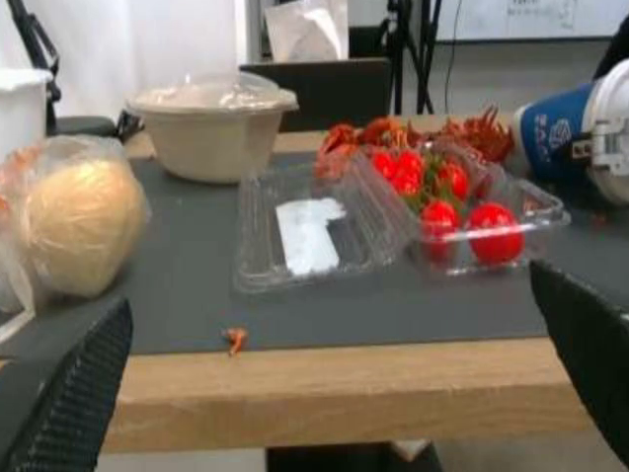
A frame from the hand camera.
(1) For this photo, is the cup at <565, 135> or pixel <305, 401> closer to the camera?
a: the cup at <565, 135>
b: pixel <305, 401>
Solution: b: pixel <305, 401>
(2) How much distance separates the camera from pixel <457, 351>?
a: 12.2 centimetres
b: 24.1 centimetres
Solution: b: 24.1 centimetres
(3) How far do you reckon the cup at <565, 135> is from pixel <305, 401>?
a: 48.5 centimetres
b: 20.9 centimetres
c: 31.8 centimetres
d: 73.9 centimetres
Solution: c: 31.8 centimetres
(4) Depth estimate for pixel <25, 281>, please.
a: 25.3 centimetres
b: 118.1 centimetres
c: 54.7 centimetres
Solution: a: 25.3 centimetres
